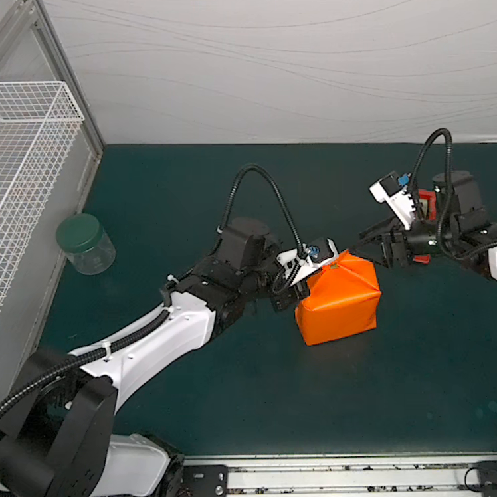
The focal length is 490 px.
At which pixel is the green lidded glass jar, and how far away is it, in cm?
(91, 250), 94.0 cm
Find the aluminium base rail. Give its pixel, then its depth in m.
(383, 490), 0.764 m
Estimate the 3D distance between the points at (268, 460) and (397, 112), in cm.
80.8
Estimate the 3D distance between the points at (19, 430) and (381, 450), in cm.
56.4
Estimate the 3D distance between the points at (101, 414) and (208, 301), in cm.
20.7
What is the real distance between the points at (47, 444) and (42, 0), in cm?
85.8
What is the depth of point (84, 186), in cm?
120.9
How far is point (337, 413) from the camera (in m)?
0.831
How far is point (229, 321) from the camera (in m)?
0.653
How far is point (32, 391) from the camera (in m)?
0.425
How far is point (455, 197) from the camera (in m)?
0.715
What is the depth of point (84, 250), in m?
0.935
